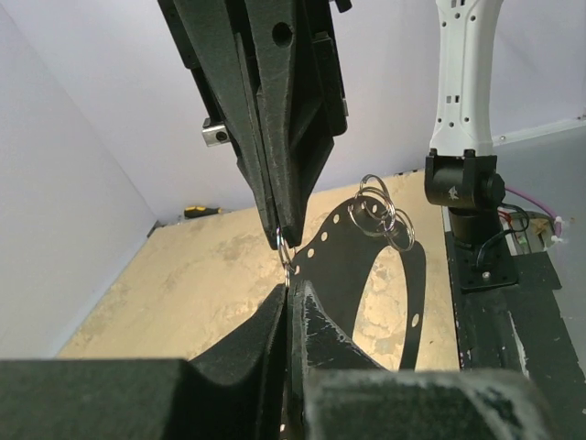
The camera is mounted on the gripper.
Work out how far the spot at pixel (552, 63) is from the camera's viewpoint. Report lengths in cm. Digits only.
64.5
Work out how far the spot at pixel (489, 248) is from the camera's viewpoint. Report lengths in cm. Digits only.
50.7
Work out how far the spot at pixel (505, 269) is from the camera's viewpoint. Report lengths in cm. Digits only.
48.4
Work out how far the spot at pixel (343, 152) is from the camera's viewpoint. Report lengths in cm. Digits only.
83.7
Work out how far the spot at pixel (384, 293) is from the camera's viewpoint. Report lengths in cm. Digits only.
54.8
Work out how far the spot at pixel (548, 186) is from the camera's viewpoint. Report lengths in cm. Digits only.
58.0
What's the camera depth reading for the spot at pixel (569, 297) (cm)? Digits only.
42.3
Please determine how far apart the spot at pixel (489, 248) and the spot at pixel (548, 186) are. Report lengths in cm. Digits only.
17.5
